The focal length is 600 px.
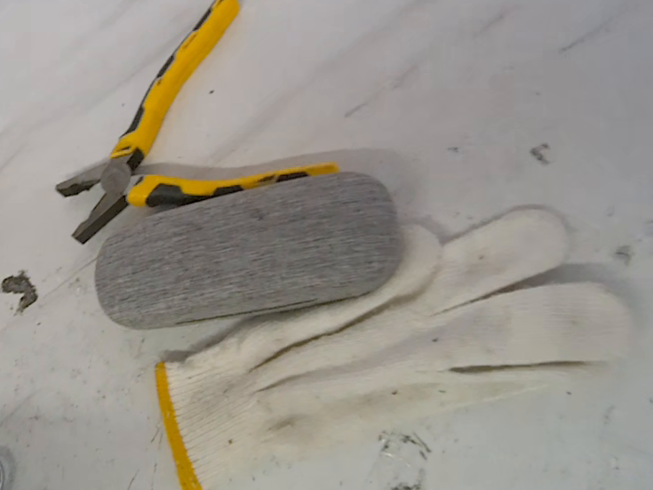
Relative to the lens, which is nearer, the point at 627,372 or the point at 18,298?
the point at 627,372

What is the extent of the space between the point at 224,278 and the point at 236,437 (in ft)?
0.245

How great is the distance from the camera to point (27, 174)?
0.381 m

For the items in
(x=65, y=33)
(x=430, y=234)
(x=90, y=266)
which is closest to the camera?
(x=430, y=234)

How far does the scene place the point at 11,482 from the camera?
318mm

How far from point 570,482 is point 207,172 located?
22.6 cm

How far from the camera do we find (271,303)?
0.303m

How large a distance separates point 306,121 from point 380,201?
8.0cm

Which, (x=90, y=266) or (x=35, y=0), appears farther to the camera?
(x=35, y=0)

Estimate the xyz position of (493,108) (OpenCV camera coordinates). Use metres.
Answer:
(0.078, -0.065, 0.349)

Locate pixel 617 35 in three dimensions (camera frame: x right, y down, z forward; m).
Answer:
(0.131, -0.095, 0.352)

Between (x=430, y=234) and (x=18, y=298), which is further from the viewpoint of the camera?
(x=18, y=298)

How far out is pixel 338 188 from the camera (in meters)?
0.311

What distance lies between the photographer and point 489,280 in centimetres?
31.3

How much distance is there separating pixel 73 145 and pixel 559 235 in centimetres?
28.3

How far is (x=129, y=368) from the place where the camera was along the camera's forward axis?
1.084 feet

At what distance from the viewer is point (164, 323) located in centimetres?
31.2

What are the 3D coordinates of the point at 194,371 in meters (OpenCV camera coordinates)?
(-0.071, 0.064, 0.316)

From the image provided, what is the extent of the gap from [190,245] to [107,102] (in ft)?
0.472

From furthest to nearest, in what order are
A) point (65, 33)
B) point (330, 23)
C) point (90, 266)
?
point (65, 33) > point (330, 23) > point (90, 266)

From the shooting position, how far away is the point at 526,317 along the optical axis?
29.9 cm

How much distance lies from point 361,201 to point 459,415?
0.337ft

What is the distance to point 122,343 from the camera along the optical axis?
336 mm
